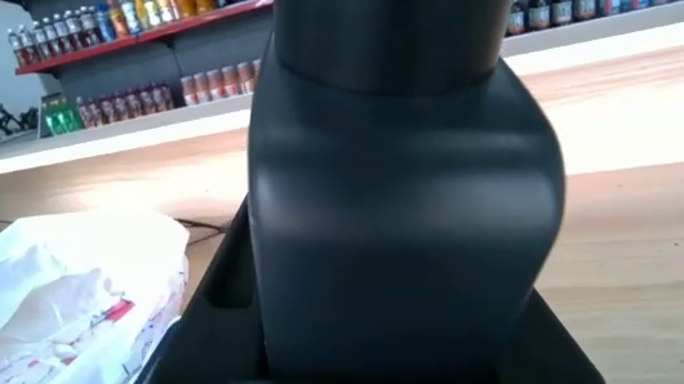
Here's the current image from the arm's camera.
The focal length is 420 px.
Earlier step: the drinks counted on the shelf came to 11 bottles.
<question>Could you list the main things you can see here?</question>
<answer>Black device, white plastic bag, shelves, drinks</answer>
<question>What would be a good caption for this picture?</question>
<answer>A smooth black device fills the middle of the view, with a white plastic bag beside it and shelves of drinks behind.</answer>
<question>Are the camera and the point seen at column 400, row 197 more than 0.1 meters apart? Answer yes or no.</question>
<answer>No</answer>
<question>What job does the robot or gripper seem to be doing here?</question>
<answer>Unclear, perhaps handling shop goods</answer>
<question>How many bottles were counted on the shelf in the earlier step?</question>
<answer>The earlier count was 11 bottles.</answer>
<question>Estimate how far from the lens the surface at column 622, row 334 is. Answer in metres. Leave out the unit.</question>
<answer>0.315</answer>
<question>Find the real distance, not the image one, between the surface at column 391, row 280 and the point seen at column 39, row 302. Answer in metres. Leave out the unit.</question>
<answer>0.600</answer>
<question>The point seen at column 39, row 302 — depth, in metres? Leave out the unit.</question>
<answer>0.504</answer>
